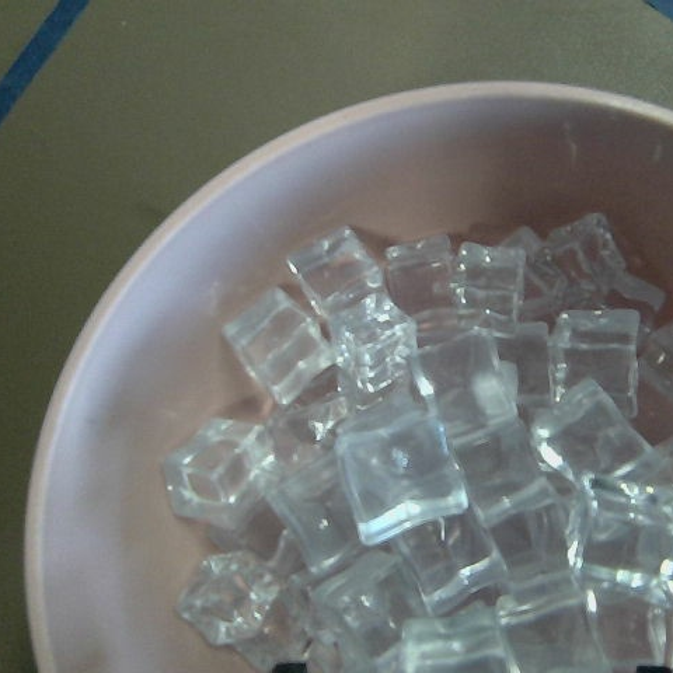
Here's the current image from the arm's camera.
[request] What's the z-distance of the ice at (x=276, y=340) from the camera?
[reply] 18.5cm
[request] How wide must the gripper open to fit around the ice at (x=276, y=340)?
[reply] 2.4cm
